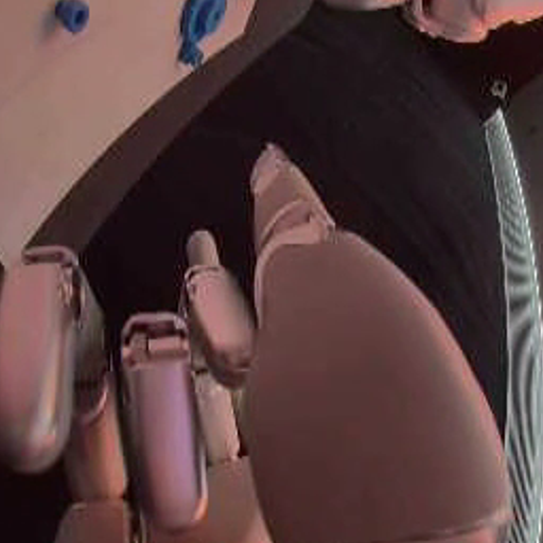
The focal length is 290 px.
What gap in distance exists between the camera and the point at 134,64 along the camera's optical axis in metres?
0.204

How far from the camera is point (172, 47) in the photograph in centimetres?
24.2

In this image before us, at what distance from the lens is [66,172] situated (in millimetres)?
196

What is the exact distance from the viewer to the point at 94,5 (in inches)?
4.93

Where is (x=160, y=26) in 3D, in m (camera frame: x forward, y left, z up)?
(0.201, 0.096, 0.168)

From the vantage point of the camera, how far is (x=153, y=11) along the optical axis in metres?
0.181

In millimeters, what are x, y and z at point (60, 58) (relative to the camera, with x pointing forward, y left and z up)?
(127, 127, 103)

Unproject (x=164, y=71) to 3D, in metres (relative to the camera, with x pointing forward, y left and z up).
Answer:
(0.257, 0.111, 0.166)

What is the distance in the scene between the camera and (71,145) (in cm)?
18.4

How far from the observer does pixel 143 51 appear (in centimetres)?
20.4

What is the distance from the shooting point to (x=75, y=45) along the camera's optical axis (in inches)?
5.18

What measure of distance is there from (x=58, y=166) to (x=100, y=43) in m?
0.081

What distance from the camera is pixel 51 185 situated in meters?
0.184
